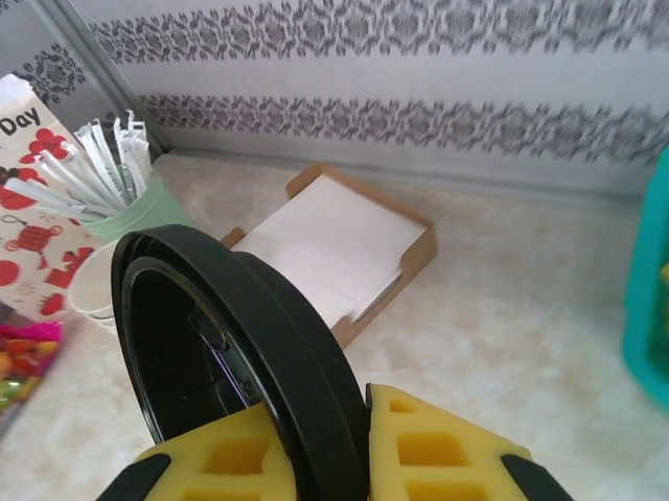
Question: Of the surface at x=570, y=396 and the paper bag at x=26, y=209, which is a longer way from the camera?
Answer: That's the paper bag at x=26, y=209.

